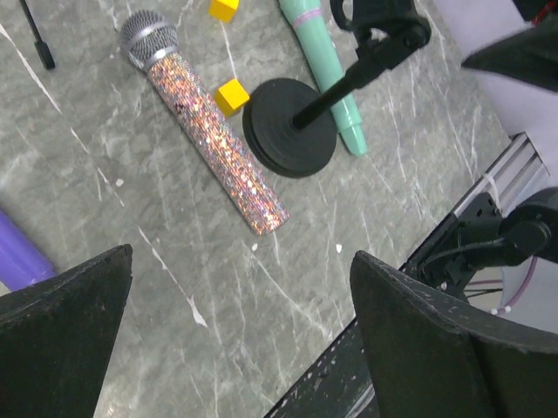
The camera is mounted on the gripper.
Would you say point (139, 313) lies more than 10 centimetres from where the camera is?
Yes.
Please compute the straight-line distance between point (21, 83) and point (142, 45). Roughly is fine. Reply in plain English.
It comes to 11 centimetres.
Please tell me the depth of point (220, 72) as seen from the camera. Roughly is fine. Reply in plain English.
Roughly 40 centimetres from the viewpoint.
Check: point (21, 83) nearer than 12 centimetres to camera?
No.
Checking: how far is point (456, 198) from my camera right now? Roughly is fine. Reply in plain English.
56 centimetres from the camera.
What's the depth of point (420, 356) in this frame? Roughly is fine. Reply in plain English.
Close to 9 centimetres.
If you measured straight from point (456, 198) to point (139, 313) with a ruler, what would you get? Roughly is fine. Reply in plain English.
46 centimetres or so.
